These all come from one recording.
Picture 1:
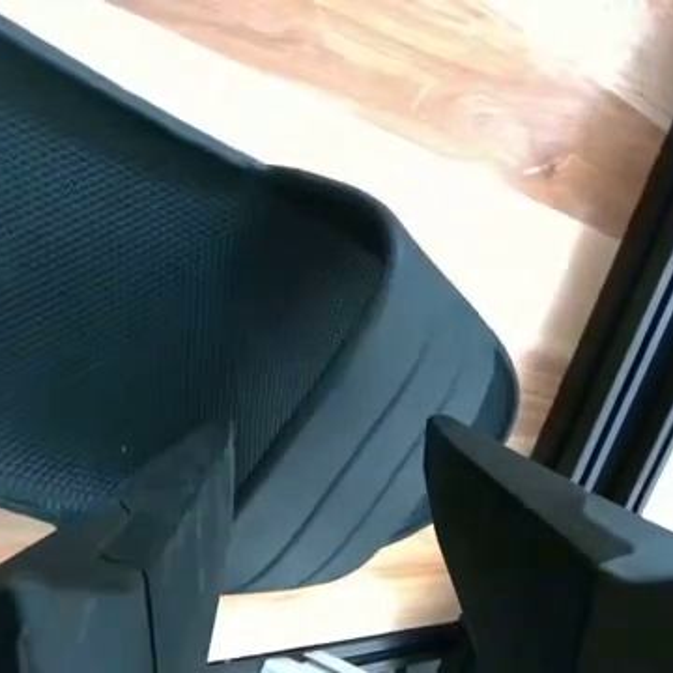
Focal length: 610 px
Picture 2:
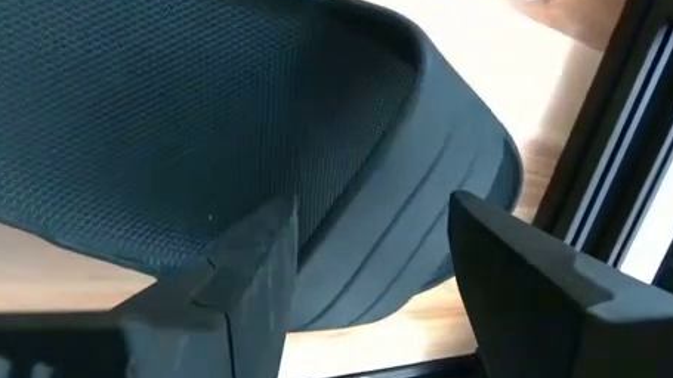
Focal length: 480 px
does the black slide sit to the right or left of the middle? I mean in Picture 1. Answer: Left
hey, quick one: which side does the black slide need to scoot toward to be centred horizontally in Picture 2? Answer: Right
